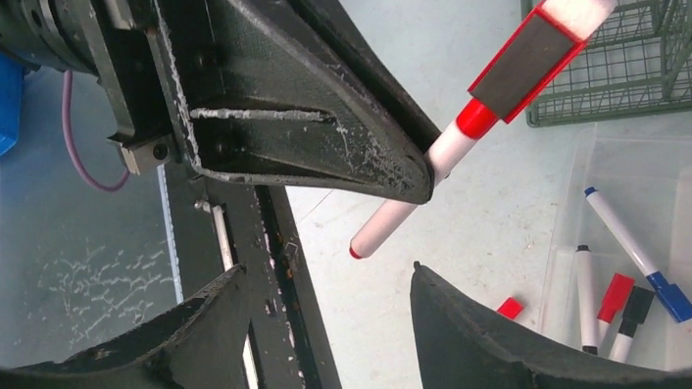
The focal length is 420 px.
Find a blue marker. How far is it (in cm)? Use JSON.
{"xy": [672, 298], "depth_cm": 26.7}
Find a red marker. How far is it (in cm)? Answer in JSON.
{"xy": [549, 38], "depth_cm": 8.8}
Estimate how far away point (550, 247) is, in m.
0.324
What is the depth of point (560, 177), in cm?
33.4
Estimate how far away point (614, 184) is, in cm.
31.6
